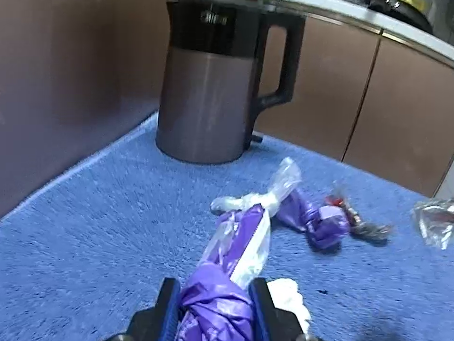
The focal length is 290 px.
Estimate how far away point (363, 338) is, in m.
0.232
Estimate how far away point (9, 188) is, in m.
0.296
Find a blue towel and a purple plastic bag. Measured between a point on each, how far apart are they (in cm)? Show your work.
Blue towel: pixel (58, 276), depth ≈ 24.7 cm
Purple plastic bag: pixel (324, 225), depth ≈ 30.7 cm
Offset across the image ≈ 27.4 cm
Depth offset = 30.7 − 24.7 = 6.0 cm
Distance = √(offset across the image² + depth offset²) = √(27.4² + 6.0²) = 28.0 cm
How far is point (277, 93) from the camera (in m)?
0.426
